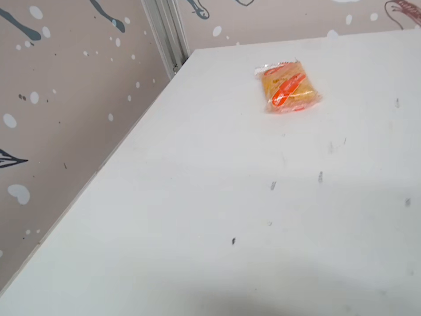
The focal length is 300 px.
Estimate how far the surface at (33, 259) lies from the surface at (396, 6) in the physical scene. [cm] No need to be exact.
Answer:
Somewhere around 51 cm.
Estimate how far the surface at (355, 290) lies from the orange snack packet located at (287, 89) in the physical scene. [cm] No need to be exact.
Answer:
Somewhere around 20 cm.
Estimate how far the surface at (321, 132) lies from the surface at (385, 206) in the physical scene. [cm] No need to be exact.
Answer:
Somewhere around 10 cm.
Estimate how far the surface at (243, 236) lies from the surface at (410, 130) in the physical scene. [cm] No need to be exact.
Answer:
Somewhere around 17 cm.
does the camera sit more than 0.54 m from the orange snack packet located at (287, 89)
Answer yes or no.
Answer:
No
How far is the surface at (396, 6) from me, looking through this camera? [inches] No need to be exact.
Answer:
Somewhere near 16 in.
